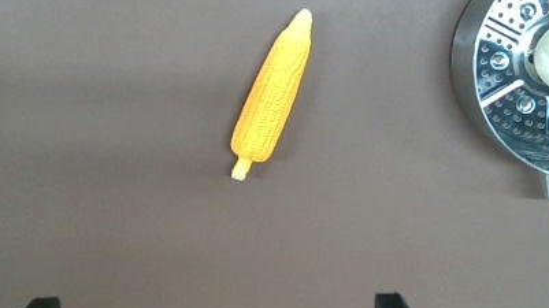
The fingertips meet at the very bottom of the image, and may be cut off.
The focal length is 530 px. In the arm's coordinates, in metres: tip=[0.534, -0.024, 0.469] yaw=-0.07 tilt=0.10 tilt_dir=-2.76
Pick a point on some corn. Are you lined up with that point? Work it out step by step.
Corn: at (269, 101)
Where the gripper would land: (276, 102)
Offset right in the picture ≈ -0.008 m
Offset up in the picture ≈ 0.000 m
Picture right, in the arm's axes = (cos(yaw), sin(yaw)) = (cos(-0.07), sin(-0.07)) = (0.998, -0.070)
Picture up, in the arm's axes = (-sin(yaw), cos(yaw)) = (0.070, 0.998)
Move = offset right × picture right + offset up × picture up = -0.008 × (0.998, -0.070) + 0.000 × (0.070, 0.998) = (-0.008, 0.001) m
Target = tip + move = (0.534, -0.024) + (-0.008, 0.001) = (0.526, -0.023) m
Length of the move = √((-0.008)² + 0.001²) = 0.008 m
Lined up (within 0.02 m)? 0.008 < 0.02, so yes
